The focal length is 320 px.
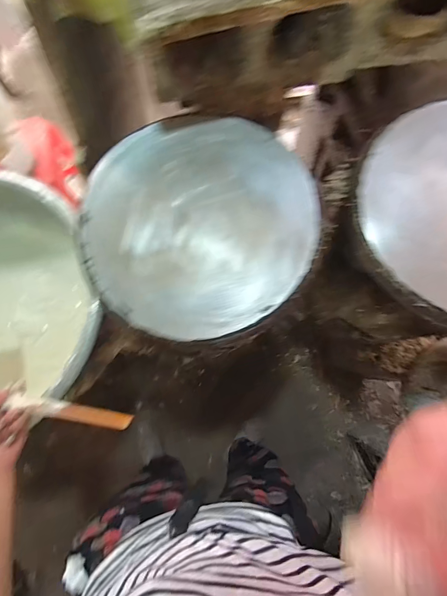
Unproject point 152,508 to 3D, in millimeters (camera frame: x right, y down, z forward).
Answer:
(-123, 367, 565)

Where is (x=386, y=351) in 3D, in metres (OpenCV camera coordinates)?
(0.472, 0.155, 0.936)

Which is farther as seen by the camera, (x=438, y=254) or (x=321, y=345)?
(x=321, y=345)

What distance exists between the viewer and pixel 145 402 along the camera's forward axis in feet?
4.10

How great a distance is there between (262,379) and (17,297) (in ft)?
2.96

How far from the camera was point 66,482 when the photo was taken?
1144mm

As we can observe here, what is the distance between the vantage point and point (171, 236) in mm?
502

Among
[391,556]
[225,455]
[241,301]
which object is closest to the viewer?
[391,556]

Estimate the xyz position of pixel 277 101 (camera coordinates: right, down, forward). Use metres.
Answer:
(0.103, -0.376, 0.619)

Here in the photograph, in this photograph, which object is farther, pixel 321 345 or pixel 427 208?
pixel 321 345

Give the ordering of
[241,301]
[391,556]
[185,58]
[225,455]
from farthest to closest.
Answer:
[225,455] > [185,58] > [241,301] > [391,556]

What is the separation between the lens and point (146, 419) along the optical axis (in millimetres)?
1234

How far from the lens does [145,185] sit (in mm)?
515

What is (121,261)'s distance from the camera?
49.4 centimetres

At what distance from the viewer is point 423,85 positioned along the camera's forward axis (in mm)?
636

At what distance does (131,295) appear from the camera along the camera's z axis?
1.582ft

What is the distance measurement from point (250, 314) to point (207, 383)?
892 millimetres

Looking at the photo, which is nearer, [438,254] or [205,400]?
[438,254]

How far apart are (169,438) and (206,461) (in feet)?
0.54

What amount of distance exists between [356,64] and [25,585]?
70.98 inches

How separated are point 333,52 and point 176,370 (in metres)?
1.10

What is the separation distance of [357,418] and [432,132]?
103.8 cm

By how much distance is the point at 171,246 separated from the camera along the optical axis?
497mm
